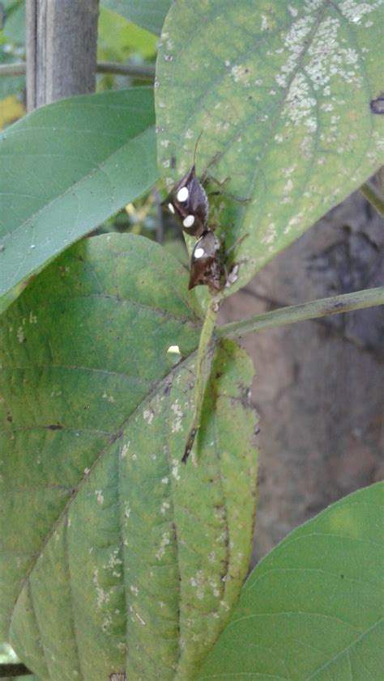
The real-world width of the green plant stem near (202, 370) is close to 0.3cm.
The real-world width of the shield bug near (190, 201) is close to 0.9cm.
The longest visible dimension of the green plant stem near (202, 370) is 3.4cm.
